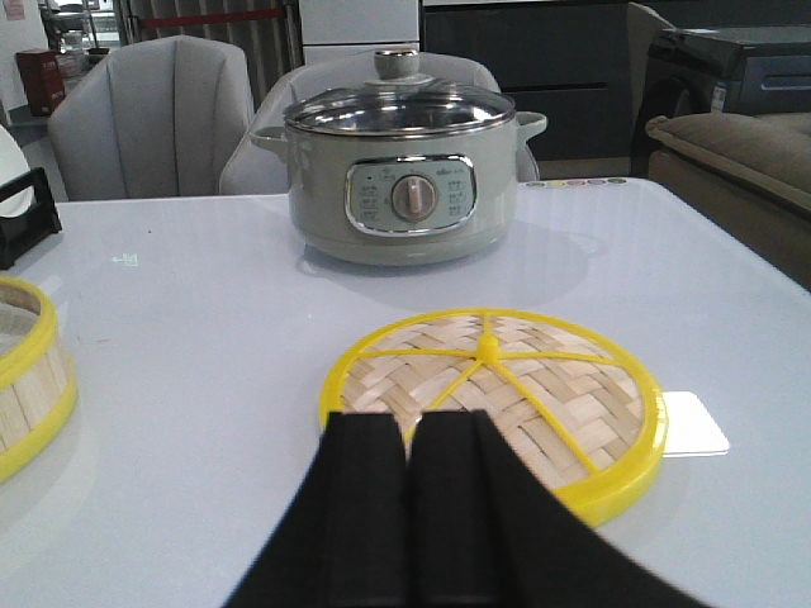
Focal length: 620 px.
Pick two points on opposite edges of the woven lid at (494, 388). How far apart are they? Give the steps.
Physical span ≈ 21.4 cm
Edges: (367, 338), (660, 454)
Apparent span = √((660 - 367)² + (454 - 338)²) = 315 px
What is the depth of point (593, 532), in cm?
7.9
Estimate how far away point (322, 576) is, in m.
0.073
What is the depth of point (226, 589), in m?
0.302
